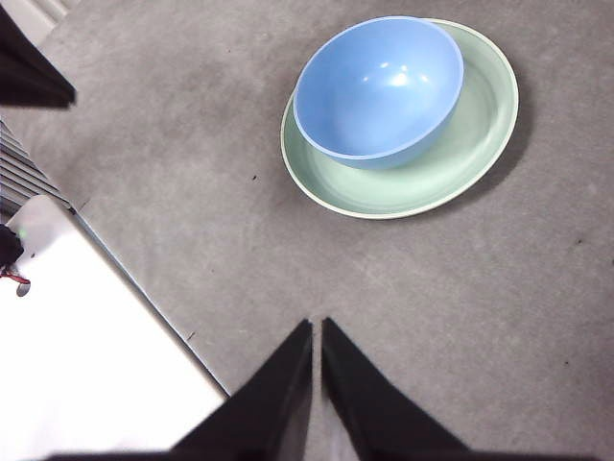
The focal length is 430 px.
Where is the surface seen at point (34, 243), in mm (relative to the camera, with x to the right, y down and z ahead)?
(-315, 16, 488)

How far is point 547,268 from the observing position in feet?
0.997

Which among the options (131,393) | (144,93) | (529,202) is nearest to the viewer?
(529,202)

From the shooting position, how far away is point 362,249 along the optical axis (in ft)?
1.174

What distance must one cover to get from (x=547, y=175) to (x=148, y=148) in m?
0.399

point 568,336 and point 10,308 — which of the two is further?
point 10,308

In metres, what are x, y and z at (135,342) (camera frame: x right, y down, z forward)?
(-0.162, 0.102, 0.393)

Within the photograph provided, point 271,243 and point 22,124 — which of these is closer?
point 271,243

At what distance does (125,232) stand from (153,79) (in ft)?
0.672

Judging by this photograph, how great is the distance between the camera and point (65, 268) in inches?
18.02

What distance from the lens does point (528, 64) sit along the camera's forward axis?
1.223 feet

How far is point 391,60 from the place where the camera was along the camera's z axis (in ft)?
1.271

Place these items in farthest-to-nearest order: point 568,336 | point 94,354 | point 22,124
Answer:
point 22,124 → point 94,354 → point 568,336

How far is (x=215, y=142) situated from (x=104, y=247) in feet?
0.526

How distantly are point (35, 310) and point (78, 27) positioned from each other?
42.9cm

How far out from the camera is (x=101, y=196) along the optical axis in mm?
483

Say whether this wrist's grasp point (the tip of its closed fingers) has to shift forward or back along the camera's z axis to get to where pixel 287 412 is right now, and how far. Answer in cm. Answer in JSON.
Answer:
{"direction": "back", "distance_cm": 4.5}

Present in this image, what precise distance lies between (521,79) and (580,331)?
8.37 inches

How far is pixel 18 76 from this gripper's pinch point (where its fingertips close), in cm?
18.8

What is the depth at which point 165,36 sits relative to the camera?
558 mm

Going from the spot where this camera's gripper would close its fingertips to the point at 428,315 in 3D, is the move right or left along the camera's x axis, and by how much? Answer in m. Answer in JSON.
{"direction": "right", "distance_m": 0.083}

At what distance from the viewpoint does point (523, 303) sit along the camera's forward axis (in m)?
0.301

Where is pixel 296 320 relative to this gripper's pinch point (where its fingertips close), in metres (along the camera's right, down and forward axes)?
(-0.015, 0.045, 0.229)

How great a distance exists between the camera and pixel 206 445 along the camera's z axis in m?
0.068

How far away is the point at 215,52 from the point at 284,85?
0.118 metres

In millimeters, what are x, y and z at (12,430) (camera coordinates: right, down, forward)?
(-281, 188, 400)

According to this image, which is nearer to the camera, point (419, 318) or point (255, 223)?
point (419, 318)
